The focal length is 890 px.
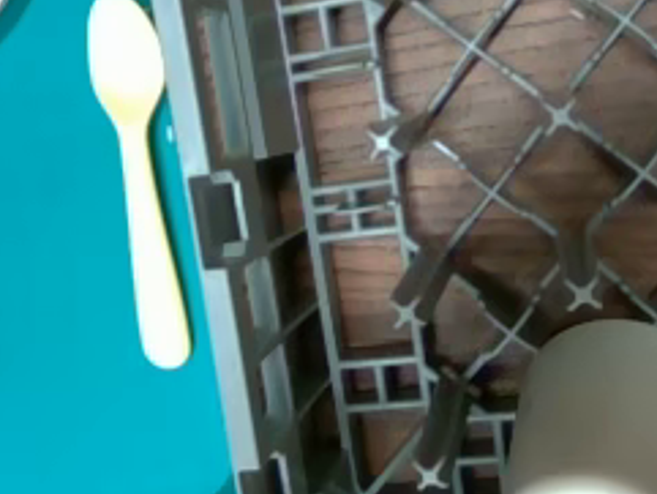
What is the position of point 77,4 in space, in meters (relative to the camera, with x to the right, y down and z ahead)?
(-0.107, -0.104, 0.375)

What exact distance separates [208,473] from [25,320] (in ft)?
0.359

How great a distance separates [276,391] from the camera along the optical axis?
0.995ft

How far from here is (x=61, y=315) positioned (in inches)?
15.93

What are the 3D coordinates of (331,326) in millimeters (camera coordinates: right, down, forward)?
(1, 32, 360)

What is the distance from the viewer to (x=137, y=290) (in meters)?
0.384

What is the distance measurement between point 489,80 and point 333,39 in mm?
62

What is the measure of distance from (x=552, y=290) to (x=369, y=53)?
11.5cm

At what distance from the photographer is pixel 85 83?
0.380 m

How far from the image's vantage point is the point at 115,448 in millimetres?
412

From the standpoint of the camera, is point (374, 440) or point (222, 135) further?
point (374, 440)

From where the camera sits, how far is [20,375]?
416 millimetres

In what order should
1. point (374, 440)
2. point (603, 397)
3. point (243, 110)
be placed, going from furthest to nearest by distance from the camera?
point (374, 440) > point (243, 110) > point (603, 397)

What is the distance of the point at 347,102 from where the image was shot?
0.348 metres

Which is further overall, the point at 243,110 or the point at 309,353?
the point at 309,353

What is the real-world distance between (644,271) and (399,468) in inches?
4.98

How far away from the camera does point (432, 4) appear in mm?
334

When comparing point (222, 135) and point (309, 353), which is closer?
point (222, 135)

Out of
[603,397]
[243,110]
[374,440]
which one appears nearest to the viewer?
[603,397]

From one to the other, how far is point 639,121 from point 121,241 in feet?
0.723

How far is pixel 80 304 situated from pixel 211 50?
16.4cm

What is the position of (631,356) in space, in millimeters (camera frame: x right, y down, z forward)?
(101, 36, 297)

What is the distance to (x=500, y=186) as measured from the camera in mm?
339
